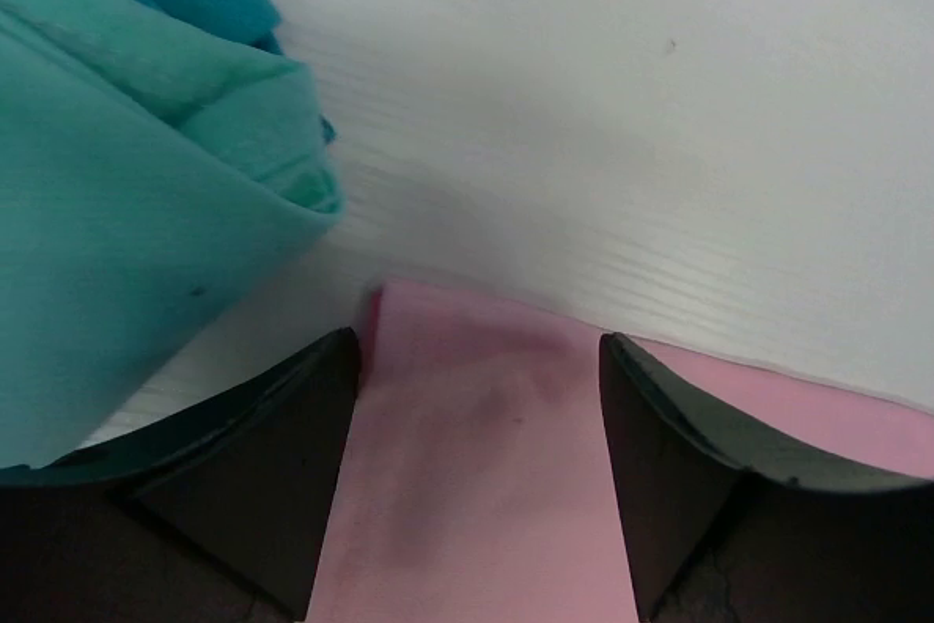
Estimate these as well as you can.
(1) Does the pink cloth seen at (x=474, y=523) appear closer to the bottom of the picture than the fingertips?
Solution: Yes.
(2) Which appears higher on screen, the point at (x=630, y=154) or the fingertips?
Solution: In the picture, the point at (x=630, y=154) appears higher than the fingertips.
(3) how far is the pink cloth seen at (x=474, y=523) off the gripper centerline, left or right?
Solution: Approximately 0.2 centimetres to the left.
